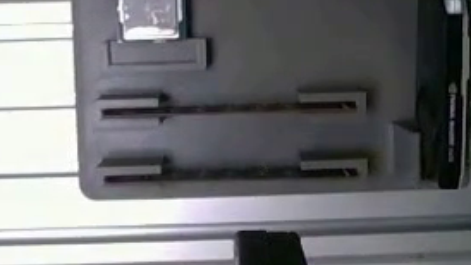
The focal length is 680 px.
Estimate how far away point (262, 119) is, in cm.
37.7
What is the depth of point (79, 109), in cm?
37.8
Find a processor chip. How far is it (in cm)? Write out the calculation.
Pixel: (152, 0)
Opposite edges: (119, 8), (183, 8)
Apparent size = 183 - 119 = 64 px
Actual size ≈ 3.4 cm
Depth = focal length · actual size / apparent size = 680 · 3.4 / 64 = 36.1 cm
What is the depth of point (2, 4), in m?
0.383
